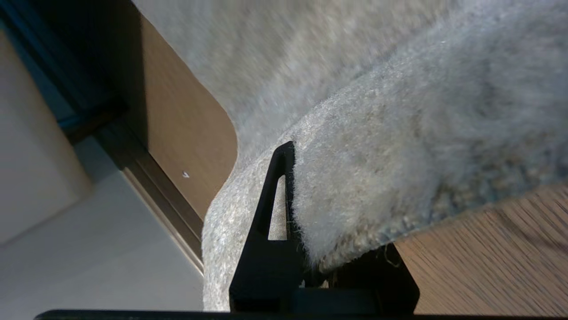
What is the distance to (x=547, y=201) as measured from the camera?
0.487ft

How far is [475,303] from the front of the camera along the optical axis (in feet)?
0.754

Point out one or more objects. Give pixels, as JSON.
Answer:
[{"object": "floor", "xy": [488, 257]}]

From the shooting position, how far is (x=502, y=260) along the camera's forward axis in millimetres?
188

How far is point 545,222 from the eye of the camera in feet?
0.507

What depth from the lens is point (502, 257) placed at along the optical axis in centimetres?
18.7
